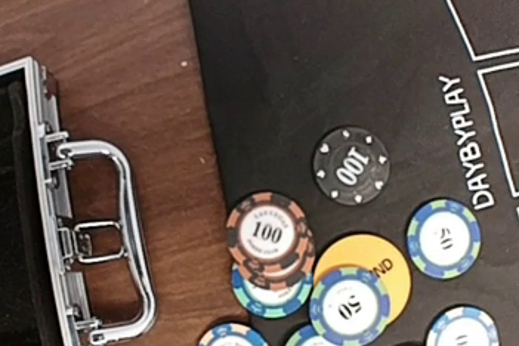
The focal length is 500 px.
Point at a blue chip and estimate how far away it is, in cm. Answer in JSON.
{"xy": [349, 306], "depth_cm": 23.2}
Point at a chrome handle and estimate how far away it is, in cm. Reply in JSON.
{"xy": [70, 151], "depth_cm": 24.3}
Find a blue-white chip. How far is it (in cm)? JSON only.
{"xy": [445, 240], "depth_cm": 23.7}
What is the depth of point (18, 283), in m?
0.25
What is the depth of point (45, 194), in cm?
23.1
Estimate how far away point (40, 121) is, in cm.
24.0
